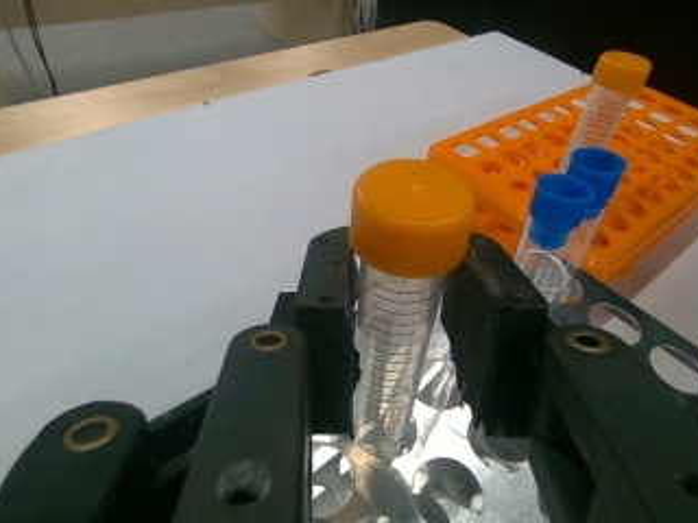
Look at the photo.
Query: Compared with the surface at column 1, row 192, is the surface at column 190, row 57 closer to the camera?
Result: no
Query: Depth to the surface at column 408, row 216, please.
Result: Around 0.082 metres.
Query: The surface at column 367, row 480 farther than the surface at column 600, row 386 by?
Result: The surface at column 367, row 480 sits 0.059 metres further back.
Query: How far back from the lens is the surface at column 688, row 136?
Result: Estimated at 0.337 metres.
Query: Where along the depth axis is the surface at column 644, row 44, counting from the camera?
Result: The depth is 0.990 metres.
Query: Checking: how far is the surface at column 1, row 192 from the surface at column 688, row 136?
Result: ~0.460 metres
